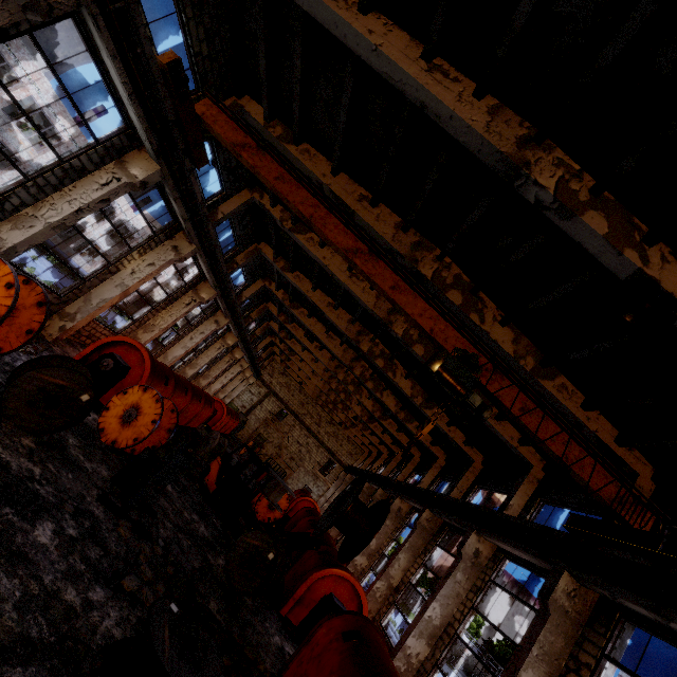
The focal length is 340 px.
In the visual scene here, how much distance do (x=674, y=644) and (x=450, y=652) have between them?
22.0ft

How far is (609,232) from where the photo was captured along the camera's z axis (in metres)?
6.27

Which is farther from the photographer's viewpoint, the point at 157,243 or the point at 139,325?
the point at 139,325

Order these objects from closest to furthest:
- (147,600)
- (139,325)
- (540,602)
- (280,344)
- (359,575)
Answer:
(147,600)
(540,602)
(139,325)
(359,575)
(280,344)

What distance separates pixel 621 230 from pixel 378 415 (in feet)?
74.1

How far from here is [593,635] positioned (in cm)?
802

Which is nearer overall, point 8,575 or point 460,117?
point 8,575

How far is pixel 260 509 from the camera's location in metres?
18.1

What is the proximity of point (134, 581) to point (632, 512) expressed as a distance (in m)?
10.8

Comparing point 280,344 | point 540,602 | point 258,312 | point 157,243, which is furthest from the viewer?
point 280,344

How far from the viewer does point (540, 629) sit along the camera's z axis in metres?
8.23

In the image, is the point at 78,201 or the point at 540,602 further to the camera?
the point at 78,201

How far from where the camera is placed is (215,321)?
23.0m

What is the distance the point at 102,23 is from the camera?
6.96 metres

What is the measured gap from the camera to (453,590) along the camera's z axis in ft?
39.7

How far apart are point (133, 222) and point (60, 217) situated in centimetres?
3323

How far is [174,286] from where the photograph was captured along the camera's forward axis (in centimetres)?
5141

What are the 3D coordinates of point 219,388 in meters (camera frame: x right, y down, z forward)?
(-12.28, 5.19, 34.94)

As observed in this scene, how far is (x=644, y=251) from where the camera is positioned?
6.25 metres

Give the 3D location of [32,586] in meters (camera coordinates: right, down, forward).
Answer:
(-4.15, 3.36, 4.59)

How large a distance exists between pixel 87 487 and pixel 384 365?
1431 cm

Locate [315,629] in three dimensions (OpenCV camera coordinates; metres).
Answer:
(-0.55, 7.02, 8.16)

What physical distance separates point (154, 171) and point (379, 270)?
7571 millimetres
